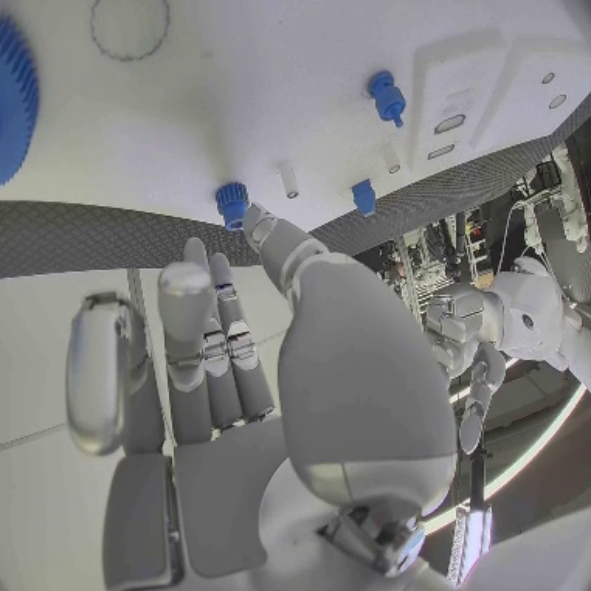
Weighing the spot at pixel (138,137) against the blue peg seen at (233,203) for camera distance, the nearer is the spot at pixel (138,137).
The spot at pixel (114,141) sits 2 inches from the camera.
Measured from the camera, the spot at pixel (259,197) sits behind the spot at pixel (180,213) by 1 inch.
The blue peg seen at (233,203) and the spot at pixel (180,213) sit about 2 inches from each other.
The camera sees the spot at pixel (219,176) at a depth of 4 inches.
